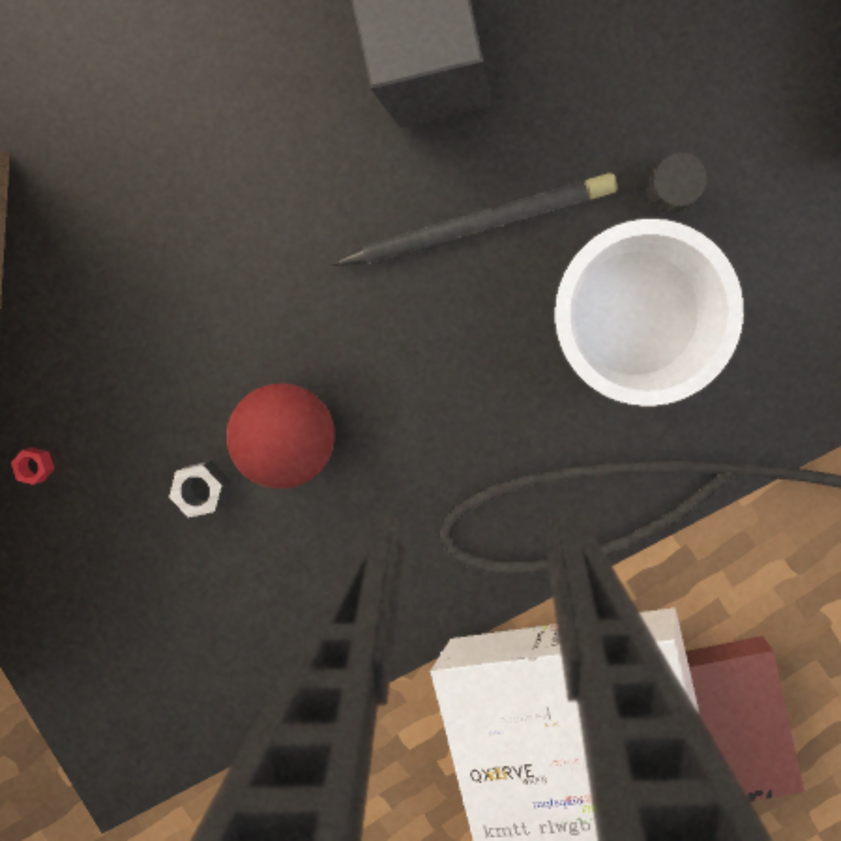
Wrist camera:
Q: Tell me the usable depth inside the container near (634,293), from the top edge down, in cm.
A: 3.6
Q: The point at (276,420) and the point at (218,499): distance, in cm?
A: 5.6
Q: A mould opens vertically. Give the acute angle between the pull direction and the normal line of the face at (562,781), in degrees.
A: 10
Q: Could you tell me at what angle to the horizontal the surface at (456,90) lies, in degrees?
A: 90
